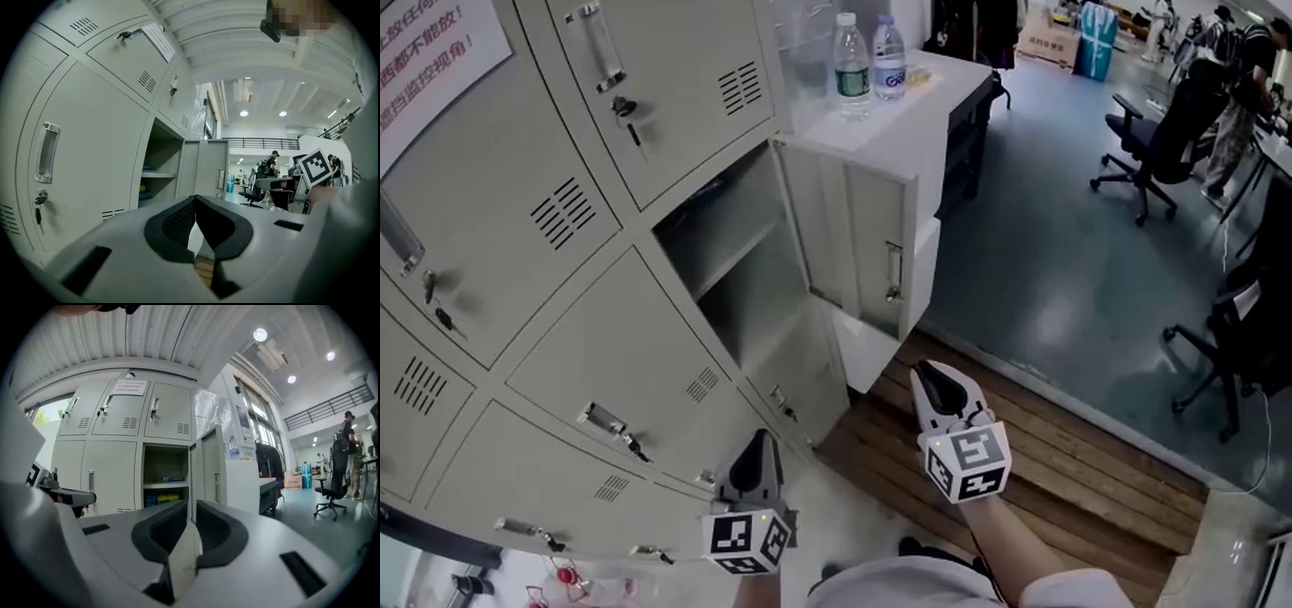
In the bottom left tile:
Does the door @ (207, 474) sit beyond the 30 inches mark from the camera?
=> No.
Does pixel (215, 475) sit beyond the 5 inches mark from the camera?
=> Yes.
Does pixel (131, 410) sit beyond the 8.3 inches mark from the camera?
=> Yes.
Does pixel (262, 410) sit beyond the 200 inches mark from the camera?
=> No.
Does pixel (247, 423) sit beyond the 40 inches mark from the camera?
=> Yes.
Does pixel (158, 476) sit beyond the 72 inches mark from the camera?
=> No.
